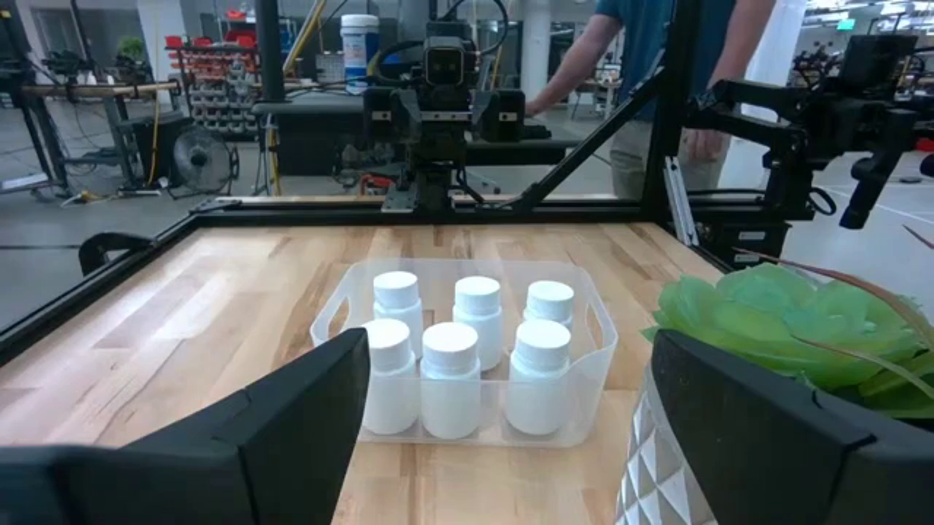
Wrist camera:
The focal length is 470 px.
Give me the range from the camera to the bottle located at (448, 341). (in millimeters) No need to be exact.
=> 328 mm
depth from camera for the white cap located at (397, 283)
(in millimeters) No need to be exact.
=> 391 mm
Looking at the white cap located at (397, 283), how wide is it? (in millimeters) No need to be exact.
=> 36 mm
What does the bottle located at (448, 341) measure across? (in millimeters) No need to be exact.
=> 40 mm
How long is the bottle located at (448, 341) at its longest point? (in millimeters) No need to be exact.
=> 85 mm
